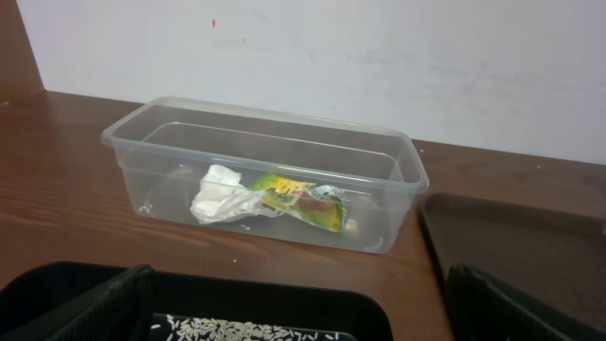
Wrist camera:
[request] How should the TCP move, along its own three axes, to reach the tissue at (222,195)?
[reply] left 8.4 centimeters; down 8.9 centimeters; forward 20.1 centimeters
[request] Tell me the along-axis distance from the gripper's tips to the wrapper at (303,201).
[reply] 18.8 centimeters
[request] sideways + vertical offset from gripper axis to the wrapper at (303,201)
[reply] left 0.1 centimeters; down 8.8 centimeters
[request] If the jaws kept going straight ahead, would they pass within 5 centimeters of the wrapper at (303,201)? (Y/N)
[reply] N
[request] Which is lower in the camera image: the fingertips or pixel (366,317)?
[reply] pixel (366,317)
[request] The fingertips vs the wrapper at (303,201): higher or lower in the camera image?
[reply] lower
